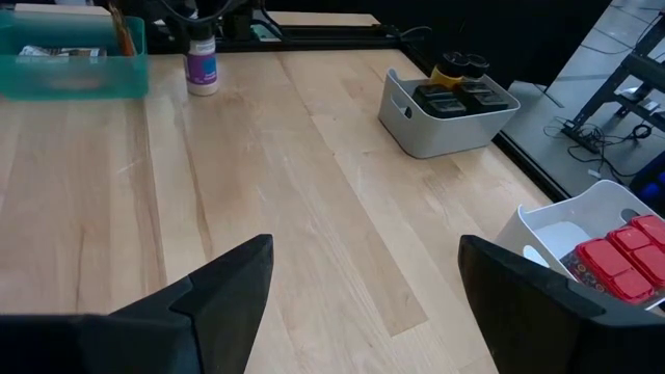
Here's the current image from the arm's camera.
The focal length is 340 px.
- which way from the gripper is the grey bin near [430, 136] in the image, left or right? Format: JSON
- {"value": "right"}
- Should the lid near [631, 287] go left or right if it is to be horizontally centred in this photo? Format: JSON
- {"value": "left"}
- Seen from the camera, does the lid have to move closer or farther to get over to the grey bin near [430, 136]? Format: JSON
- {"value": "farther"}
